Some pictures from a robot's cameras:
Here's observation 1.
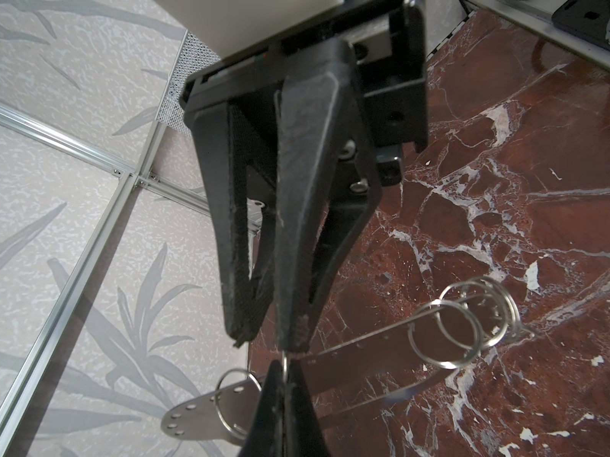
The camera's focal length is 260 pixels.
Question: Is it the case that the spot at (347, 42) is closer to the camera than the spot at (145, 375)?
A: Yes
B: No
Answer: A

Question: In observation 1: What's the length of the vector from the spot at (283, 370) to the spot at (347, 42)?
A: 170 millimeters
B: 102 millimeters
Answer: B

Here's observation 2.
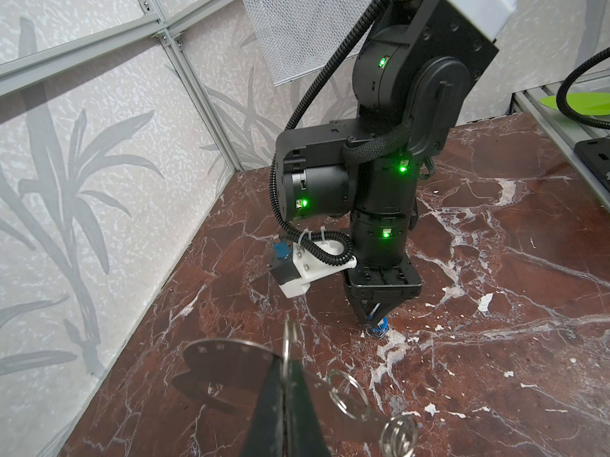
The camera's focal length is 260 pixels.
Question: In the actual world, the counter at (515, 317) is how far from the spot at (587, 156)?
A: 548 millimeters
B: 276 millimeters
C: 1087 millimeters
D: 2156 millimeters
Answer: B

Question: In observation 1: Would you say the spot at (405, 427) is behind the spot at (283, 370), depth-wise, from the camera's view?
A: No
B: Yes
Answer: B

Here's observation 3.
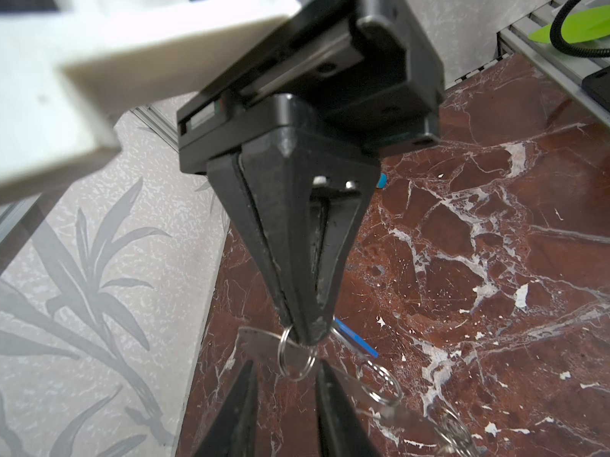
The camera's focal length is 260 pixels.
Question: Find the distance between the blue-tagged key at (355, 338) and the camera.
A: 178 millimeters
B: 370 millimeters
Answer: B

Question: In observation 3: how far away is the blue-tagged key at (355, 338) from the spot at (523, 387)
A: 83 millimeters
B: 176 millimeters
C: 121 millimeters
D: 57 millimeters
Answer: B

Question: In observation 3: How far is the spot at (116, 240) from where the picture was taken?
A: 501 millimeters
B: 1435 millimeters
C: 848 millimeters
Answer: A

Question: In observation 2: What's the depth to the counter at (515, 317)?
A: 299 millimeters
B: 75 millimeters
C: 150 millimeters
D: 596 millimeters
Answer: A

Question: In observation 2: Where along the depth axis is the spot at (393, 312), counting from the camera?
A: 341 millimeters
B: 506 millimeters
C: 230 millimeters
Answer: A

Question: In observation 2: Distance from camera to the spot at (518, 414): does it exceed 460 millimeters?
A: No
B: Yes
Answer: A

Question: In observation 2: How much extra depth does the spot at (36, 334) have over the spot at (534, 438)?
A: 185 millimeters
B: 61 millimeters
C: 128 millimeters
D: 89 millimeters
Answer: C

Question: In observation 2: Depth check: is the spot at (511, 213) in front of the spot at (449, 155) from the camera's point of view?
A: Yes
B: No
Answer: A

